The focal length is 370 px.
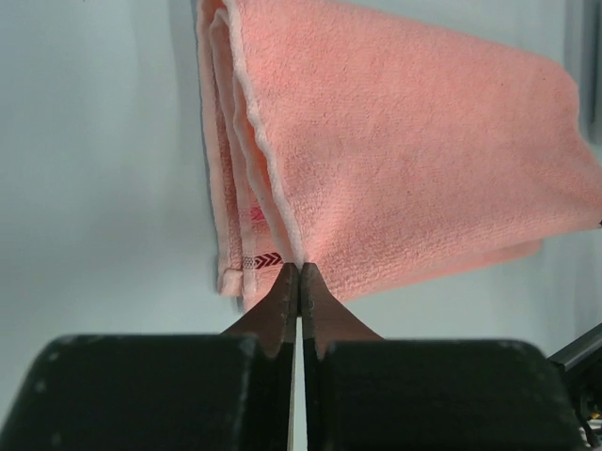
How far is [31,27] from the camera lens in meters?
0.154

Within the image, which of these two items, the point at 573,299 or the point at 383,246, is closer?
the point at 383,246

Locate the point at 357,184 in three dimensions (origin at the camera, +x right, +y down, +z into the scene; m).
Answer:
(0.030, -0.021, 0.201)

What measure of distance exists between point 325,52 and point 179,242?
0.133 metres

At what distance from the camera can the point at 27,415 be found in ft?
0.098

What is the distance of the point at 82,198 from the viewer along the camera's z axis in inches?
6.59

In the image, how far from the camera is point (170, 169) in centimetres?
18.7

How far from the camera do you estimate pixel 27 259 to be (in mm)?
159

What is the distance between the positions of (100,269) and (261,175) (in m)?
0.089

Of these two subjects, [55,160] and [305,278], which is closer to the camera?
[305,278]

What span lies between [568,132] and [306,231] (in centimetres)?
30.3

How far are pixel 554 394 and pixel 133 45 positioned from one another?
201 mm

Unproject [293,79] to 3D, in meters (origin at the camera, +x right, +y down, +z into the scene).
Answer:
(-0.006, -0.075, 0.194)

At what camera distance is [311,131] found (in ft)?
0.642

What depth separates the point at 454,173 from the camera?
24.8cm

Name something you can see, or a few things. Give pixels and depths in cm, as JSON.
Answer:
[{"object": "pink towel", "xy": [404, 160], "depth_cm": 22.8}]

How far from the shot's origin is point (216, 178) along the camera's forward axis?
7.67 inches

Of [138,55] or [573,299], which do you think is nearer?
[138,55]
